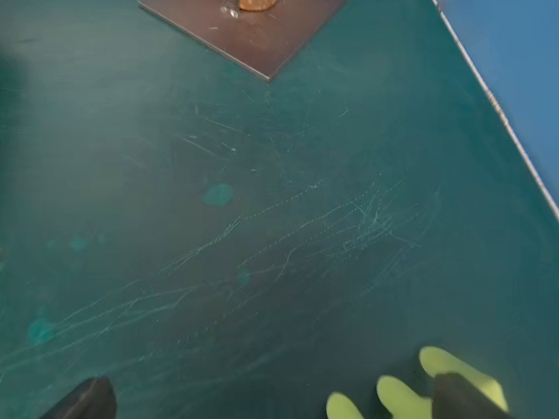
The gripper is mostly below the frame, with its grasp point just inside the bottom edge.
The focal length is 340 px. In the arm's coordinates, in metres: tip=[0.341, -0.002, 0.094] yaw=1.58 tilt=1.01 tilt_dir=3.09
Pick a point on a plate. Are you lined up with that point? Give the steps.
Plate: at (242, 18)
Going straight down, the gripper lands at: (252, 415)
Offset right in the picture ≈ -0.017 m
Offset up in the picture ≈ 0.289 m
Picture right, in the arm's axes = (cos(yaw), sin(yaw)) = (cos(1.58), sin(1.58)) = (-0.009, 1.000)
Picture up, in the arm's axes = (-sin(yaw), cos(yaw)) = (-1.000, -0.009)
Move = offset right * picture right + offset up * picture up = -0.017 * (-0.009, 1.000) + 0.289 * (-1.000, -0.009) = (-0.289, -0.020) m
Target = tip + move = (0.341, -0.002) + (-0.289, -0.020) = (0.052, -0.022) m
Distance to move = sqrt((-0.289)^2 + (-0.020)^2) = 0.290 m
Lined up (within 0.02 m)? 0.290 >= 0.02, so no
